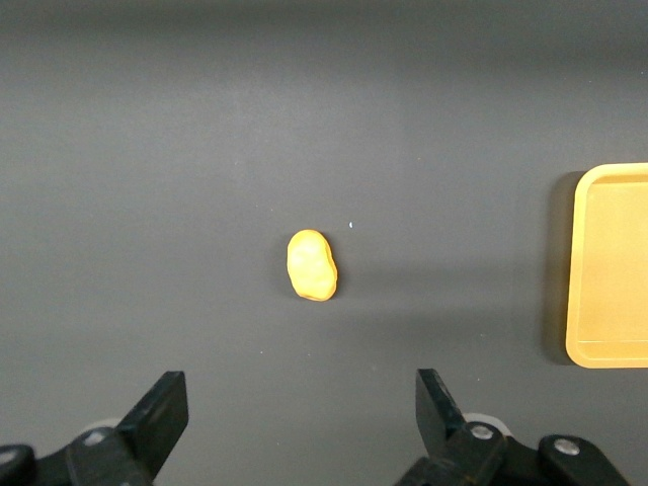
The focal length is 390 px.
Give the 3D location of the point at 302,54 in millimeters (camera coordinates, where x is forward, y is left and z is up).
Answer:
(491, 31, 243)

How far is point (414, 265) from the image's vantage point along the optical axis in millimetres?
528

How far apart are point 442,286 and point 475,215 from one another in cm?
10.3

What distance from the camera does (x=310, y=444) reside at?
57.4 centimetres

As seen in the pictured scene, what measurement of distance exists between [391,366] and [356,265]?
0.498ft

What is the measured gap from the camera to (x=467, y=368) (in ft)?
1.794

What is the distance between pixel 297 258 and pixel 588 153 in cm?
39.4

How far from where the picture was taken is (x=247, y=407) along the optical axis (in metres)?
0.569

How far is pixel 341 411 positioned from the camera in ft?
1.851

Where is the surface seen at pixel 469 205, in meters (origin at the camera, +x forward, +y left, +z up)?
(0.512, -0.186, 0.055)

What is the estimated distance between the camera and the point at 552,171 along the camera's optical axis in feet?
1.643

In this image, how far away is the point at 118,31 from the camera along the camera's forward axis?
1.623 ft

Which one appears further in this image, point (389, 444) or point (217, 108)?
point (389, 444)

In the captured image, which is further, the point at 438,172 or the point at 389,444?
the point at 389,444

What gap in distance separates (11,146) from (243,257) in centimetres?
34.4

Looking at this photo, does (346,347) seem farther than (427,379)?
Yes

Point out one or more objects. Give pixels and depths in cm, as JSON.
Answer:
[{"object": "potato", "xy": [313, 265], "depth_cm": 48.2}]

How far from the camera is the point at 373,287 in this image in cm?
53.5
